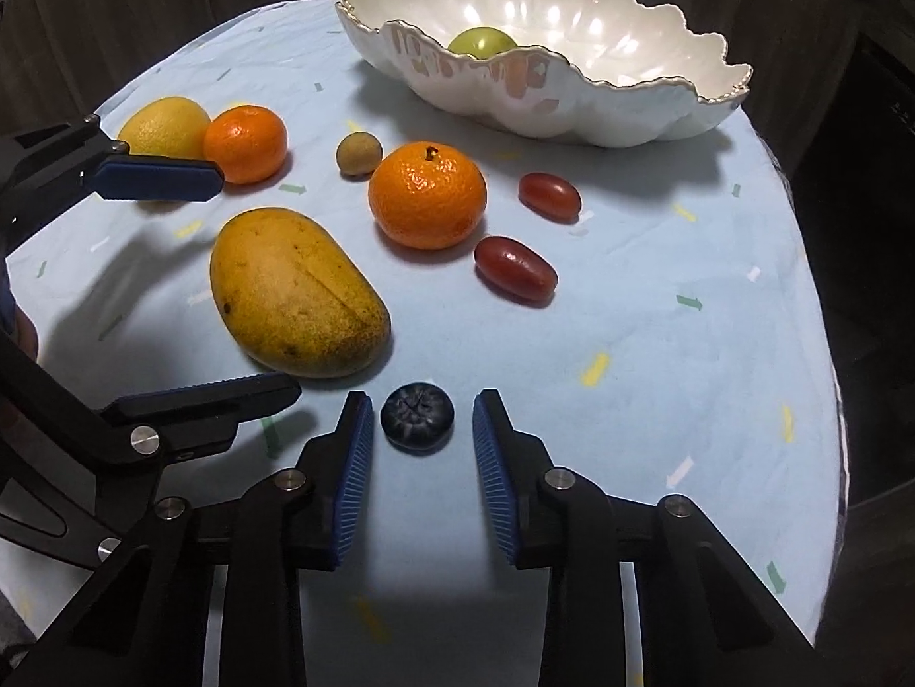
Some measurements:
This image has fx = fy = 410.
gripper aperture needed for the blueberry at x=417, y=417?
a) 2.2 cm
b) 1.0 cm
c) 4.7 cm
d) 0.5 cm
a
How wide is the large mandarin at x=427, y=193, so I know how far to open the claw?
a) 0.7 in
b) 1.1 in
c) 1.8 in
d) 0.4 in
c
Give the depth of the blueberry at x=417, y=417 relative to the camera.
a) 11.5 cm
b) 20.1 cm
a
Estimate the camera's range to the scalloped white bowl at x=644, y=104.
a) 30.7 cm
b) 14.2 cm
b
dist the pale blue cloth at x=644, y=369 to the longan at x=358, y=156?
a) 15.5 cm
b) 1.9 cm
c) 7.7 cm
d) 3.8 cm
a
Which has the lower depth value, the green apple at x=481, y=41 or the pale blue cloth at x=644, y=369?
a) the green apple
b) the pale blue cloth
b
